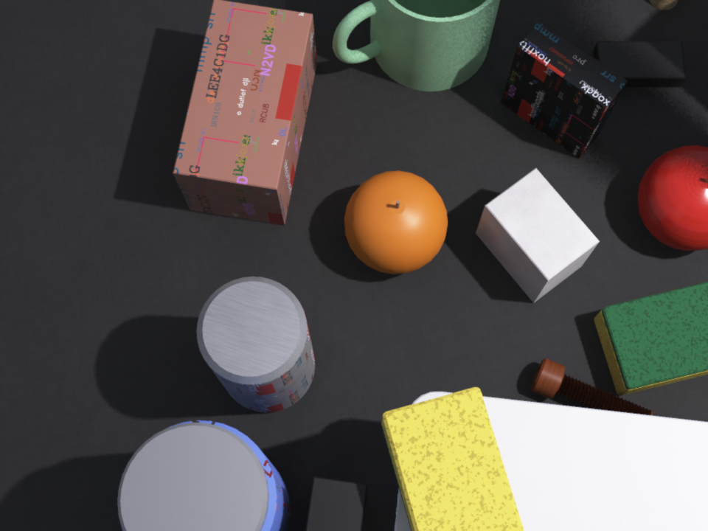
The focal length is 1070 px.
Going straight from the box @ (247, 112) to the bolt @ (578, 390) covers 29.4 centimetres.
The bolt @ (578, 390) appears at a camera distance of 72.6 centimetres.
Measured in 3D, the distance from pixel (12, 364) to the mug @ (422, 39) is 36.6 centimetres.
Of pixel (332, 483) and pixel (386, 475), the more remote from the camera is pixel (386, 475).
Relative to the camera, the mug @ (422, 39) sits at a depth of 73.2 centimetres.
